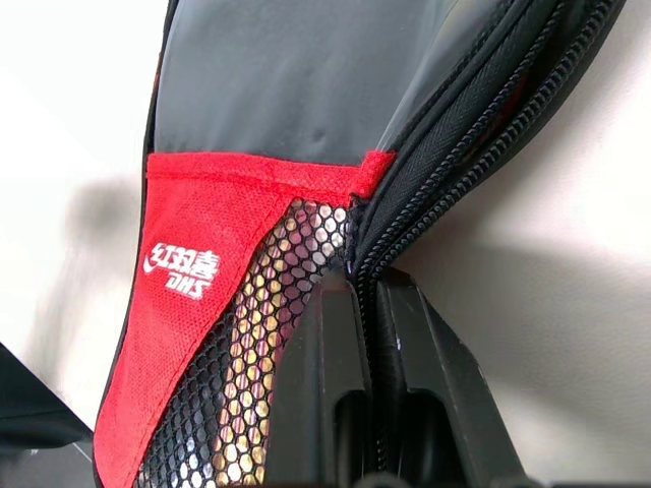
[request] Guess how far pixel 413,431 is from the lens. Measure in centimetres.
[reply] 6.2cm
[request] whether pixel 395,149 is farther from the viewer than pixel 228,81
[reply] no
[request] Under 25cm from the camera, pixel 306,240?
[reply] yes
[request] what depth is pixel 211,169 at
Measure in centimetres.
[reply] 14.0cm
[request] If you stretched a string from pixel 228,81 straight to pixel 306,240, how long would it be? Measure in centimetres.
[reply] 7.8cm
